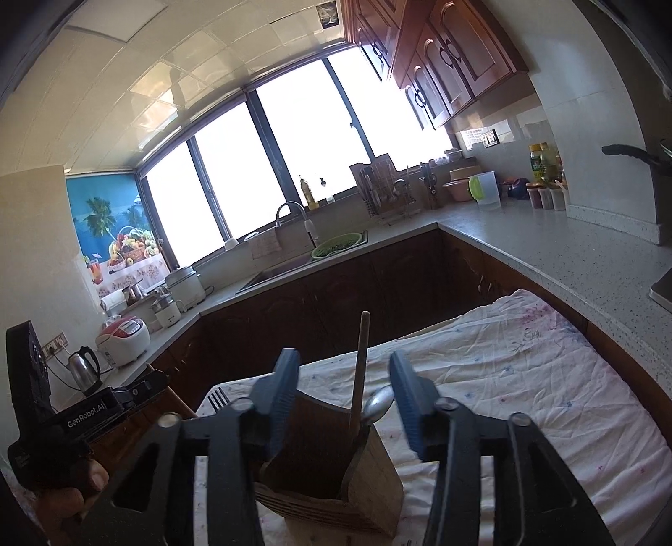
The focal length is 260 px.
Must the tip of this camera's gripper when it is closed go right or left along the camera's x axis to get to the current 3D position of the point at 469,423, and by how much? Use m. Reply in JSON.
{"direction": "right", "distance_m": 0.039}

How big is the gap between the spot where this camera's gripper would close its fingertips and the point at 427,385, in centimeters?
5.1

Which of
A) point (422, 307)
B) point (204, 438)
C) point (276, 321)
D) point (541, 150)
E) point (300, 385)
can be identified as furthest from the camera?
point (276, 321)

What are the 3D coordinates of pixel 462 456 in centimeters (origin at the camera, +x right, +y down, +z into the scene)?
(3.3, 4.6, 5.4)

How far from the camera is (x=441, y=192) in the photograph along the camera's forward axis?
1418 mm

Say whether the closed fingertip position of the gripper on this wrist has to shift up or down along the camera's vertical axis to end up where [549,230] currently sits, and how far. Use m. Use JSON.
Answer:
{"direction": "up", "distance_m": 0.194}

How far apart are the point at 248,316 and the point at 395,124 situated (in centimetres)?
164.3

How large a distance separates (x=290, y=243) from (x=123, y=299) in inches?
51.40

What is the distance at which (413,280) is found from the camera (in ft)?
3.995

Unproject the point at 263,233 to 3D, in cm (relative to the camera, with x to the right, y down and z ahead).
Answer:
(-55.6, -39.2, 175.4)

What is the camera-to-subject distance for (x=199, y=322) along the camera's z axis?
1.373 meters

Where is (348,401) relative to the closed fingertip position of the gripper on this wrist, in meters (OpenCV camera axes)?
(0.010, 0.144, 0.256)

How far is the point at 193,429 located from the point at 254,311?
1360mm

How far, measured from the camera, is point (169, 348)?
109.0cm

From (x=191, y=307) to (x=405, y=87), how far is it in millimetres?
2122

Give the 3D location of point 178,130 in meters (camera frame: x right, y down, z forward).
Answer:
(-1.444, -1.400, 1.632)

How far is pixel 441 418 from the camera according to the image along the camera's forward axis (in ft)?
0.240

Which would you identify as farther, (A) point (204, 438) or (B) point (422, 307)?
(B) point (422, 307)

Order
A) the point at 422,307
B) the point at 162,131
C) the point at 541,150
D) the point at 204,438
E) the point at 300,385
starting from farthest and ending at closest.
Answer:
the point at 162,131 → the point at 422,307 → the point at 541,150 → the point at 300,385 → the point at 204,438

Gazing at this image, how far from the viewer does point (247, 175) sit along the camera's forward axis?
182.3 cm

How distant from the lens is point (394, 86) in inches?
53.54

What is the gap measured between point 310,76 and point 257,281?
64.30 inches

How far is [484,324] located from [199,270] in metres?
2.107

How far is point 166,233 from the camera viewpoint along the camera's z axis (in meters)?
2.011

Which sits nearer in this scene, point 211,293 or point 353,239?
point 353,239

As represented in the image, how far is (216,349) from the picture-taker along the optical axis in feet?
4.727
